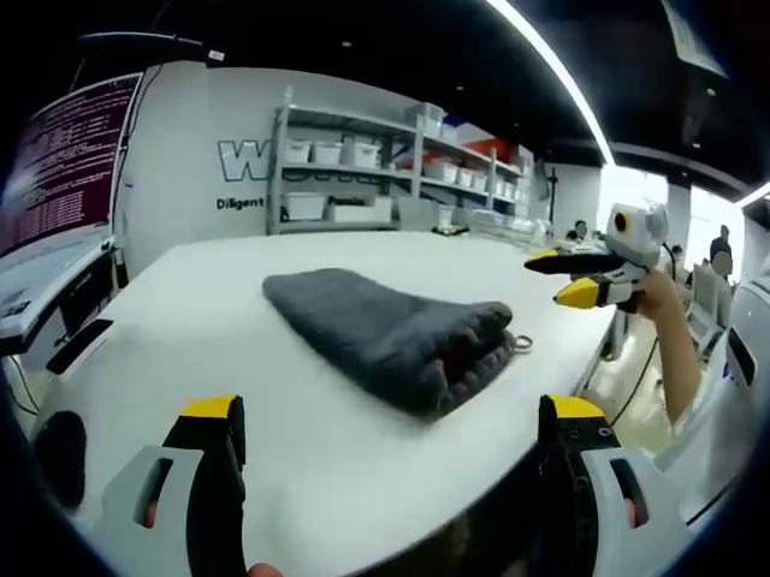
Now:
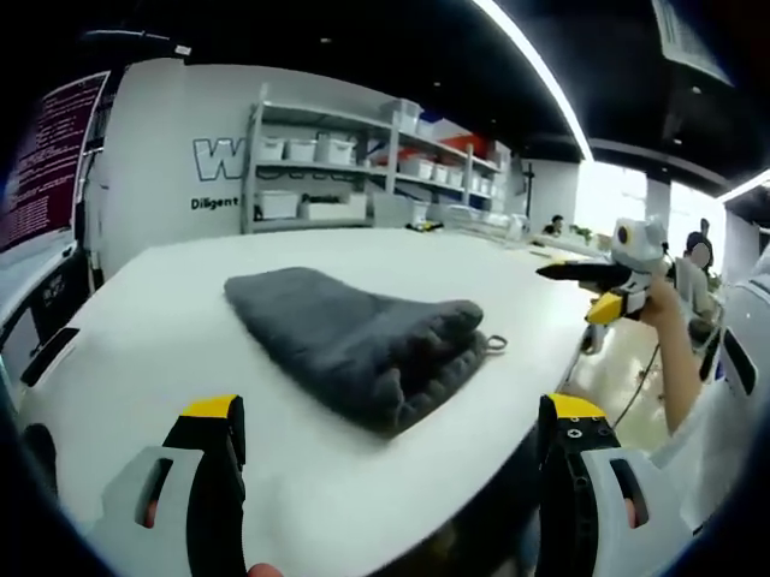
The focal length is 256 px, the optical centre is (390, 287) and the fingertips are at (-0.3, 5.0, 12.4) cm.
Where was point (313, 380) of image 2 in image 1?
[362, 371]
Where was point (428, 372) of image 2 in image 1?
[466, 364]
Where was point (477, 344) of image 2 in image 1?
[506, 342]
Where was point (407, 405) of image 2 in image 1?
[448, 393]
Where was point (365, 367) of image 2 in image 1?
[413, 358]
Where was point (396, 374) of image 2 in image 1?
[440, 364]
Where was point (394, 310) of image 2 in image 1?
[430, 310]
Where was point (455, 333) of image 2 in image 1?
[489, 331]
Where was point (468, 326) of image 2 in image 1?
[499, 325]
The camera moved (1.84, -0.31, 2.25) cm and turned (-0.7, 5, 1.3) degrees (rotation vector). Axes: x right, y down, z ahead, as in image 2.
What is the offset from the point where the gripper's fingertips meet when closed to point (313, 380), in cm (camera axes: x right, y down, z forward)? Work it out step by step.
In image 1: (362, 371)
Lens distortion: too large to triangulate
Depth ≈ 18.8 cm
Right of the camera ≈ -6.1 cm
Down from the camera ≈ 7.4 cm
From the fingertips = (right, down, depth) - fingertips = (-6.1, 7.4, 18.8) - (-0.3, 5.0, 12.4) = (-5.8, 2.4, 6.4) cm
Would the fingertips close on that exact spot? no
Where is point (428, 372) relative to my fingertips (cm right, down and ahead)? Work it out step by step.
In image 1: (466, 364)
Lens distortion: too large to triangulate
Depth ≈ 19.3 cm
Right of the camera ≈ 3.0 cm
Down from the camera ≈ 6.6 cm
From the fingertips = (right, down, depth) - fingertips = (3.0, 6.6, 19.3) - (-0.3, 5.0, 12.4) = (3.3, 1.6, 6.9) cm
Would the fingertips close on that exact spot? no
